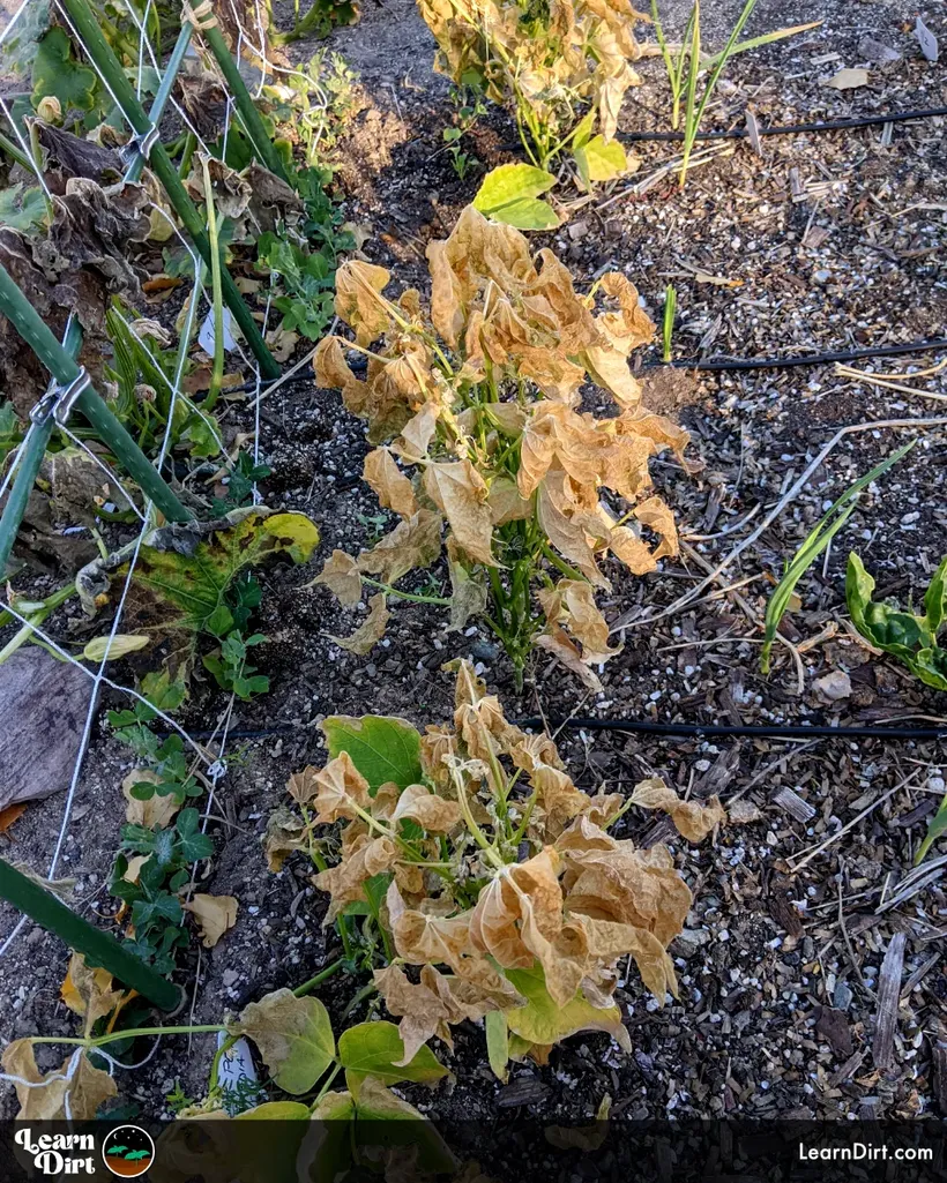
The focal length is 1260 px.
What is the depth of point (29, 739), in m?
0.752
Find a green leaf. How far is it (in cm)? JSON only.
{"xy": [194, 573], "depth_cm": 75.1}
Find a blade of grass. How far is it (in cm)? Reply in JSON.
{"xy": [216, 293], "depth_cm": 81.3}
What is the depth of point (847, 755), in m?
0.693
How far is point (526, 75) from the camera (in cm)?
92.0
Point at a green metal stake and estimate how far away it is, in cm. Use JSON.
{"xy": [243, 102], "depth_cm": 92.8}
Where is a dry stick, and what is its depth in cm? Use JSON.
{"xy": [888, 1002], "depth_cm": 61.9}
